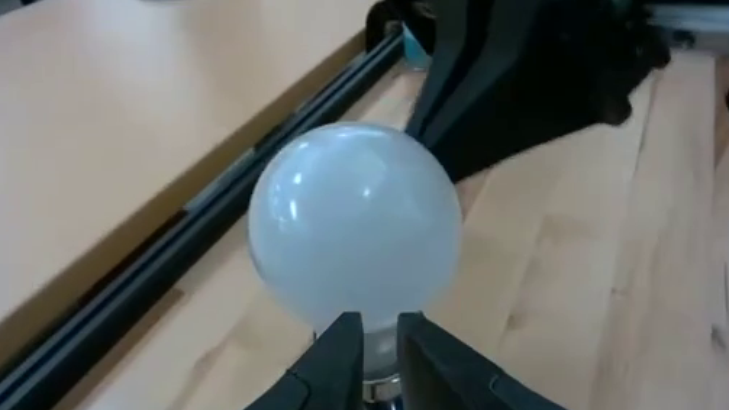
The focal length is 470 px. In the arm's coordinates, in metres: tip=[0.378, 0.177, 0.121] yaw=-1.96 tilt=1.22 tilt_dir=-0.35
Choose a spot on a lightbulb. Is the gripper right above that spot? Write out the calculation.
Lightbulb: pixel (354, 203)
Going straight down, the gripper lands: below the picture
Error right in the picture ≈ -0.004 m
Error up in the picture ≈ 0.025 m
Picture right, in the arm's axes = (cos(yaw), sin(yaw)) = (cos(-1.96), sin(-1.96)) = (-0.379, -0.925)
Picture up, in the arm's axes = (-sin(yaw), cos(yaw)) = (0.925, -0.379)
Move = error right · picture right + error up · picture up = -0.004 · (-0.379, -0.925) + 0.025 · (0.925, -0.379) = (0.025, -0.006) m
New position = tip + move = (0.378, 0.177) + (0.025, -0.006) = (0.403, 0.171) m
Distance to move = √(0.025² + (-0.006)²) = 0.026 m
Lined up (within 0.02 m)? 0.026 ≥ 0.02, so no
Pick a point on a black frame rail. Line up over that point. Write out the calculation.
Black frame rail: pixel (19, 397)
Going straight down, the gripper lands: below the picture
Error right in the picture ≈ -0.182 m
Error up in the picture ≈ 0.059 m
Picture right, in the arm's axes = (cos(yaw), sin(yaw)) = (cos(-1.96), sin(-1.96)) = (-0.379, -0.925)
Picture up, in the arm's axes = (-sin(yaw), cos(yaw)) = (0.925, -0.379)
Move = error right · picture right + error up · picture up = -0.182 · (-0.379, -0.925) + 0.059 · (0.925, -0.379) = (0.124, 0.146) m
New position = tip + move = (0.378, 0.177) + (0.124, 0.146) = (0.502, 0.323) m
Distance to move = √(0.124² + 0.146²) = 0.192 m
Lined up to begin with (within 0.02 m)? 0.192 ≥ 0.02, so no
